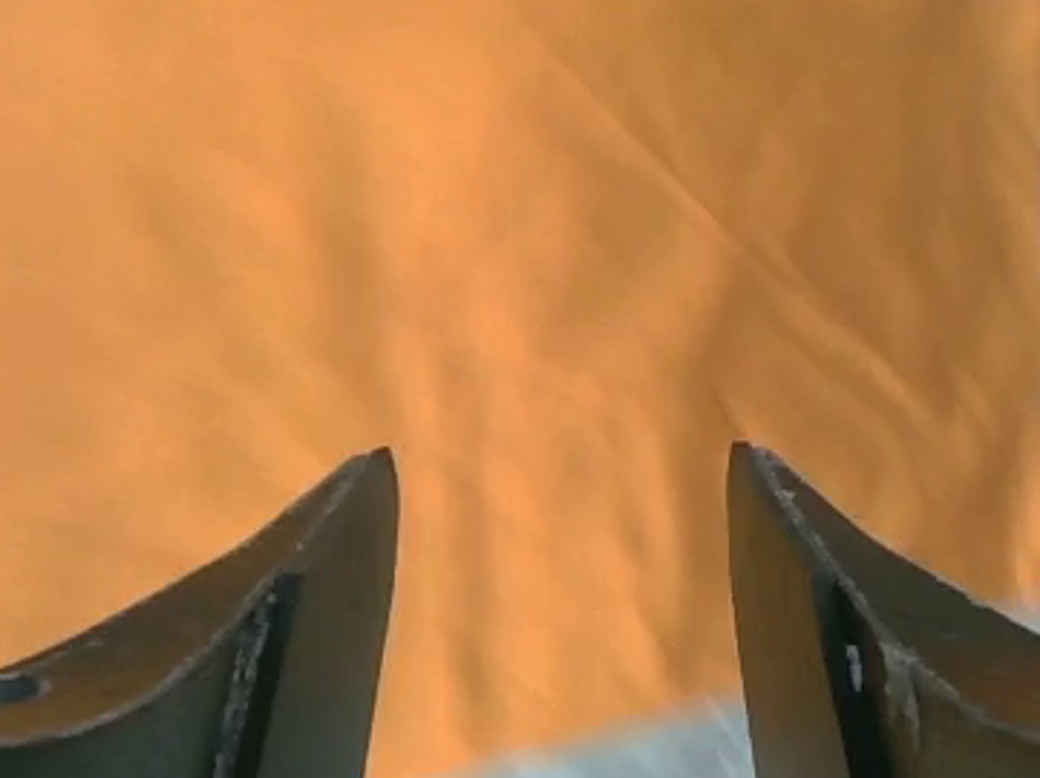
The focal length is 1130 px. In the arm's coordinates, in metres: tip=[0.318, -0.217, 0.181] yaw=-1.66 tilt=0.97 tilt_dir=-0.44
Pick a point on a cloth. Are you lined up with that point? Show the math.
Cloth: at (53, 240)
Spot straight below the gripper: (282, 413)
Error right in the image: about -0.057 m
Error up in the image: about 0.045 m
Image right, in the arm's axes = (cos(yaw), sin(yaw)) = (cos(-1.66), sin(-1.66)) = (-0.089, -0.996)
Image up, in the arm's axes = (-sin(yaw), cos(yaw)) = (0.996, -0.089)
Move = error right * image right + error up * image up = -0.057 * (-0.089, -0.996) + 0.045 * (0.996, -0.089) = (0.050, 0.053) m
New position = tip + move = (0.318, -0.217) + (0.050, 0.053) = (0.368, -0.164) m
Length of the move = sqrt(0.050^2 + 0.053^2) = 0.073 m
Lined up (within 0.02 m)? 0.073 >= 0.02, so no
